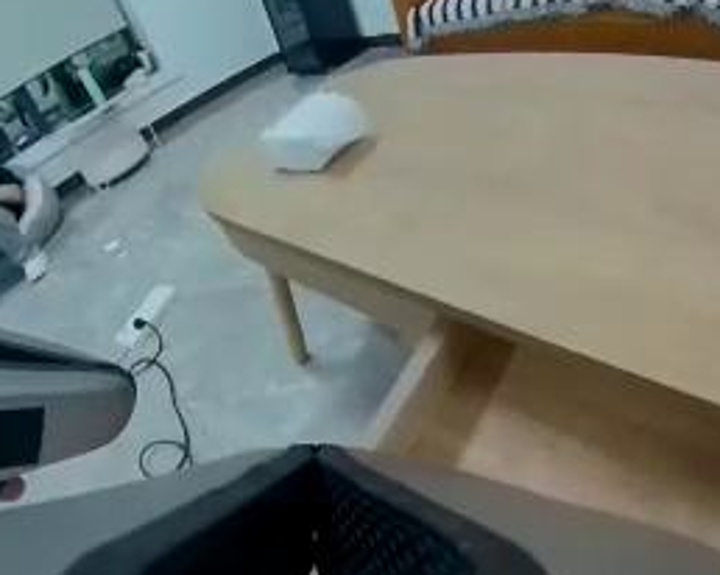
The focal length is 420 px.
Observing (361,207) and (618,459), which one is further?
(361,207)

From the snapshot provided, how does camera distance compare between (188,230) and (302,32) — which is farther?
(302,32)

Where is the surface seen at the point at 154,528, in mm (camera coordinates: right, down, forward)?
(-35, 43, 65)

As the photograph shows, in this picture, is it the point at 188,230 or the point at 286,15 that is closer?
the point at 188,230

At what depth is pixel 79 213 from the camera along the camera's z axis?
2.072m

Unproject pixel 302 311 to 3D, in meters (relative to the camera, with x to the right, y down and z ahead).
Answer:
(-0.136, 0.058, 1.004)

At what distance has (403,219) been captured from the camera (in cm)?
38.4

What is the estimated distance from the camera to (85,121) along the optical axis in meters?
2.087

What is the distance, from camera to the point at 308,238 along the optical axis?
0.406m

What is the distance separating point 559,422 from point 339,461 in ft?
0.938

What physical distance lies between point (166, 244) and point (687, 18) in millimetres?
1844

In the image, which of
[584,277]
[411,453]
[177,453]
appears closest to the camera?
[584,277]

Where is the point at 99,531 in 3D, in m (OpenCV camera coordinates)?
(-0.044, 0.044, 0.061)

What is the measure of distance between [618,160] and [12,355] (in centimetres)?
45.7

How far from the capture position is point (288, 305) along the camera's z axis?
2.609ft

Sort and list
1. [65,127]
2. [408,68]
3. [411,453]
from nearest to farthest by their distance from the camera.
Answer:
[411,453], [408,68], [65,127]

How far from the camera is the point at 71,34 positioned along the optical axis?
2.161 m

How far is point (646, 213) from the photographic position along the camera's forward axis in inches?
11.83

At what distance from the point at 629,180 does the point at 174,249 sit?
1412 mm

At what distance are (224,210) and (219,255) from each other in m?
0.849

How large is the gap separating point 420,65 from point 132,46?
2.801 m

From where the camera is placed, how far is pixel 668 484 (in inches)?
10.50

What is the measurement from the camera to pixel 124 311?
124.0 cm
